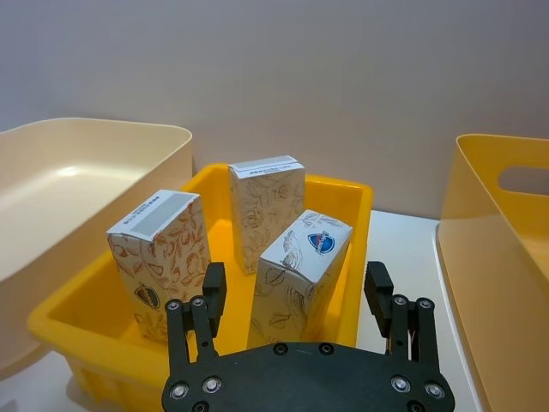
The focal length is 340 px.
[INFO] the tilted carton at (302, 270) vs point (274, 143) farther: Point (274, 143).
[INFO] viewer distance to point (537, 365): 6.7 in.
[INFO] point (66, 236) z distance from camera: 9.5 in.
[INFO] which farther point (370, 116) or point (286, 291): Point (370, 116).
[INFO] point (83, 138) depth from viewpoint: 19.6 in.
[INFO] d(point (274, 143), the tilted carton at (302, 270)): 11.2 in.
